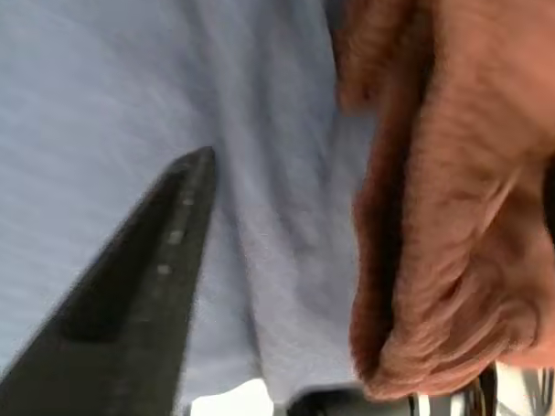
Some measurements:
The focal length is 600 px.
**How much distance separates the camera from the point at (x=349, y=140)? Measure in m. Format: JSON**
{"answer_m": 0.188}

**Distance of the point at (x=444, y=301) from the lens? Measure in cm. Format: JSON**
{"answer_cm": 12.6}

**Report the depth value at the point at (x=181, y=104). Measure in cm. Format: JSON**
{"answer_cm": 17.3}

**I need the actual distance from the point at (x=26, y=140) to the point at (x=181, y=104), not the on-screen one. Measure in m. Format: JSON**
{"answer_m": 0.042}

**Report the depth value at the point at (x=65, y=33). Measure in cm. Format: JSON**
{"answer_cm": 16.0}

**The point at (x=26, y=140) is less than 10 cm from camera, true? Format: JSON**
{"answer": false}

